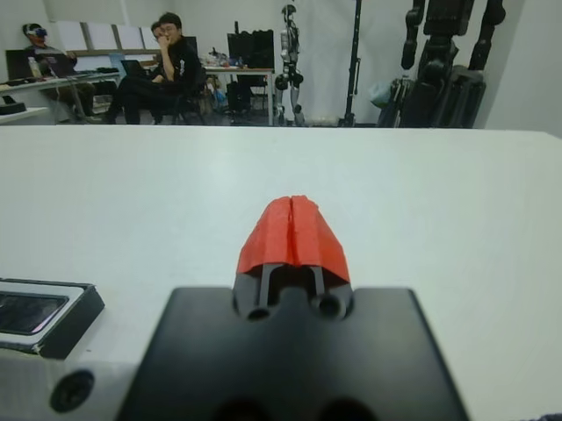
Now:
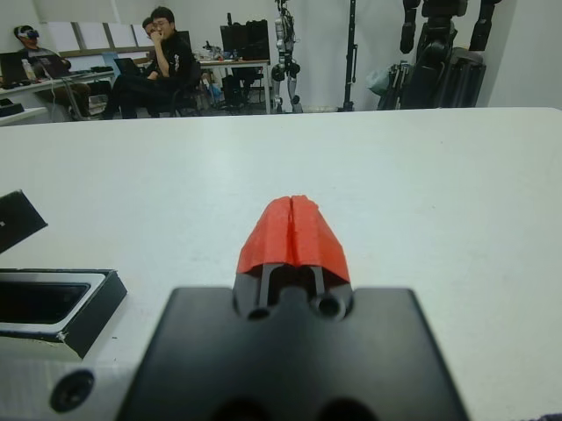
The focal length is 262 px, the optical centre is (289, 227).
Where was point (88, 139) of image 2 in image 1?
[86, 143]
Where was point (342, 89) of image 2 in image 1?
[344, 101]
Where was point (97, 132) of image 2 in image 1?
[95, 137]
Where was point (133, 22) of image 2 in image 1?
[141, 25]
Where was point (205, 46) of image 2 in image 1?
[211, 53]
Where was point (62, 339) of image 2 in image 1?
[37, 352]
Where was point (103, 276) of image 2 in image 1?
[81, 290]
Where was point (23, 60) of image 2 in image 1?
[29, 58]
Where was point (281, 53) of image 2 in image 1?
[285, 64]
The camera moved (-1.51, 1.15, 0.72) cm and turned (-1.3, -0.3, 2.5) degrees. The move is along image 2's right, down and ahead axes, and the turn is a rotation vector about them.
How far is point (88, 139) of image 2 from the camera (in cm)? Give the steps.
Match in image 1: (86, 143)
Lens distortion: small
With the camera's turn undone = (86, 143) rotated by (1.3, 0.3, -2.5) degrees = (83, 146)
Parallax in y = 146 - 139 = 7 px, too small to triangulate
Estimated depth ≈ 52.6 cm
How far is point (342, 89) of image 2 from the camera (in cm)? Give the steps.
Match in image 1: (344, 101)
Lens distortion: small
With the camera's turn undone = (344, 101) rotated by (1.3, 0.3, -2.5) degrees = (340, 91)
Parallax in x = 340 - 342 = -2 px, too small to triangulate
Estimated depth ≈ 252.0 cm
